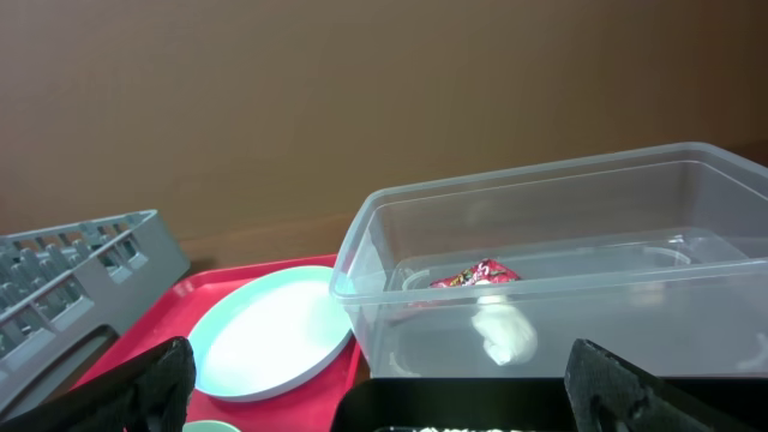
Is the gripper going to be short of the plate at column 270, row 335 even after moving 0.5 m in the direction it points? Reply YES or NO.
NO

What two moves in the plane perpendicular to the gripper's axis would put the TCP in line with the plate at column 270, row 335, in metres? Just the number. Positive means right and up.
(-0.114, -0.207)

